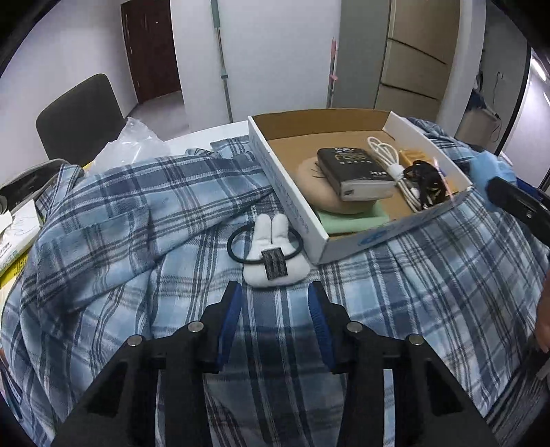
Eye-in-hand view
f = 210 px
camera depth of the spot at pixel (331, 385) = 10.6 centimetres
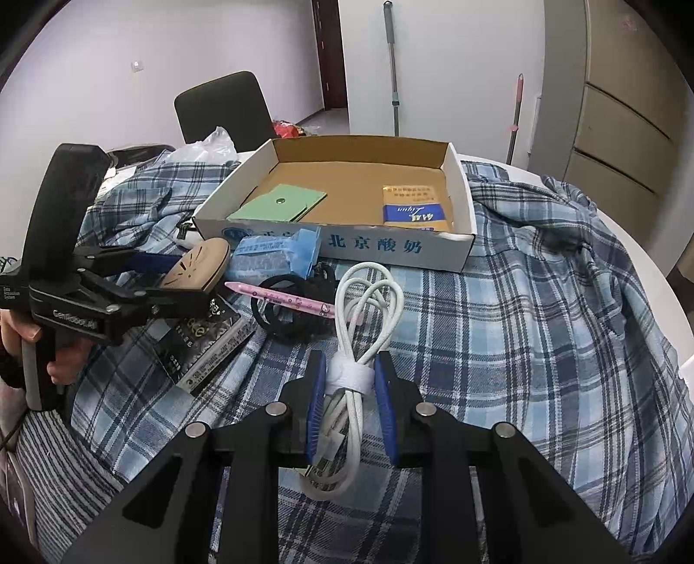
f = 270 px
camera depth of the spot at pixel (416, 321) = 17.5 centimetres
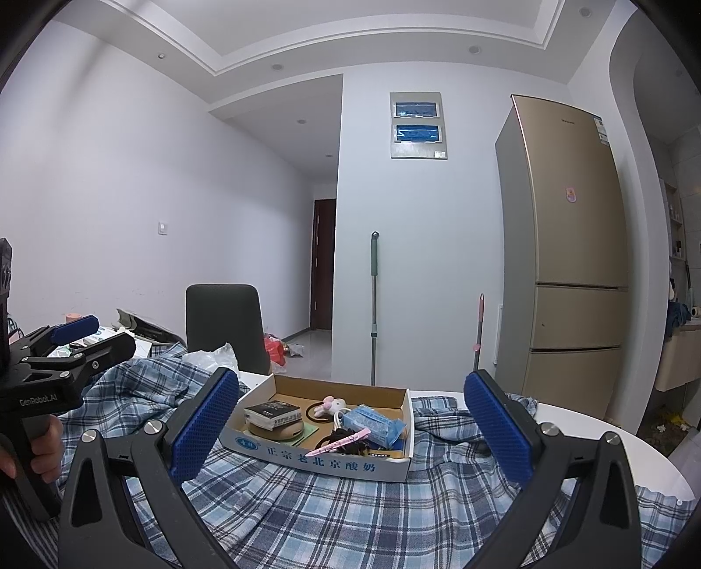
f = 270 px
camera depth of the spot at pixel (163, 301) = 165.4 centimetres
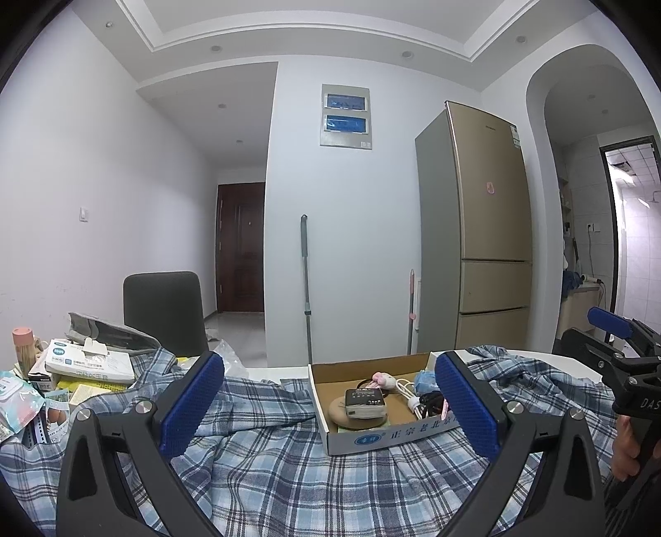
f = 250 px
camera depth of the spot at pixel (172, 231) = 243.7 centimetres
